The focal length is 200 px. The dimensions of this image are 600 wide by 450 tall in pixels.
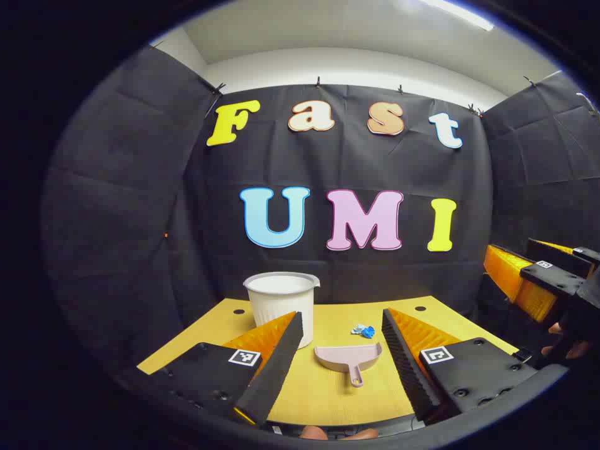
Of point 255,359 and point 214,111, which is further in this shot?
point 214,111

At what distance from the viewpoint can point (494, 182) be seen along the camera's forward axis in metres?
0.718

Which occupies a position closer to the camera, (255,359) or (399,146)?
(255,359)

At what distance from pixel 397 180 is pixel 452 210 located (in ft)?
1.160

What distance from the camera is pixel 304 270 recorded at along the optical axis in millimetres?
916

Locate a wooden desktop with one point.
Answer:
[338, 400]

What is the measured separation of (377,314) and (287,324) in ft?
2.590

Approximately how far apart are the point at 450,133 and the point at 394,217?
748 millimetres

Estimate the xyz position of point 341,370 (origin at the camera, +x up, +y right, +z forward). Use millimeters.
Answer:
(-434, 85, 386)

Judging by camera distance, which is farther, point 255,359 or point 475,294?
point 475,294

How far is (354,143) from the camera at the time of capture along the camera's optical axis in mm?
955

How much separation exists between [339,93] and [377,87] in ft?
0.969

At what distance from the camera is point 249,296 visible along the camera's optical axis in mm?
561

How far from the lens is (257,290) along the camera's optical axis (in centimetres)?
51.9

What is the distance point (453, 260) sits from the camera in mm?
803

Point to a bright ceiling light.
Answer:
[457, 12]

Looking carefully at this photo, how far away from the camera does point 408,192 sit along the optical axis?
0.870 m

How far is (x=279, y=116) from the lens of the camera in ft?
3.460

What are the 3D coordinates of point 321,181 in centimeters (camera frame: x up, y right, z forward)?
(24.1, 10.0, 95.1)
